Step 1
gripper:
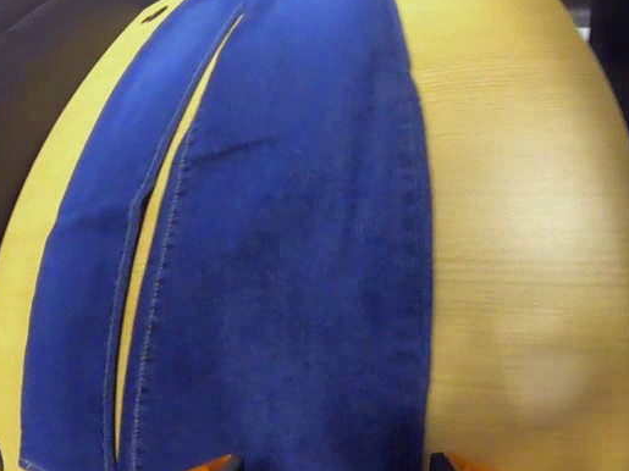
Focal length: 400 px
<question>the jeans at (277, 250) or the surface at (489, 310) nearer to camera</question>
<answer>The surface at (489, 310) is nearer the lens.</answer>
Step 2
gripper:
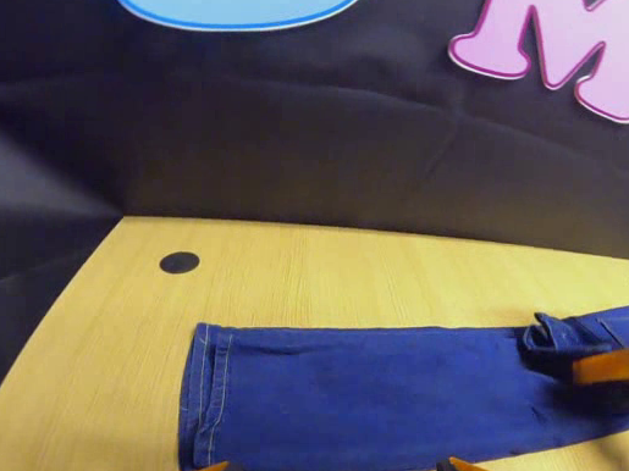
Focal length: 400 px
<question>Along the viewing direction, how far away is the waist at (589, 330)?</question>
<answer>The waist at (589, 330) sits about 43.0 cm away.</answer>
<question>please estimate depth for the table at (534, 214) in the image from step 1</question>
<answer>Roughly 15.9 cm from the viewpoint.</answer>
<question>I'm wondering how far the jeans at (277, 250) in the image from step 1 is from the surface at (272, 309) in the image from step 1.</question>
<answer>Close to 3.4 cm.</answer>
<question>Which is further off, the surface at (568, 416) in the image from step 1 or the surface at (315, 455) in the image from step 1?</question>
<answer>The surface at (315, 455) in the image from step 1 is further.</answer>
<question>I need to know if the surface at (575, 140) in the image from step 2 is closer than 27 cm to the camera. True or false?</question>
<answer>False.</answer>
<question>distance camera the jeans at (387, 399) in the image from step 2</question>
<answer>Roughly 33.0 cm from the viewpoint.</answer>
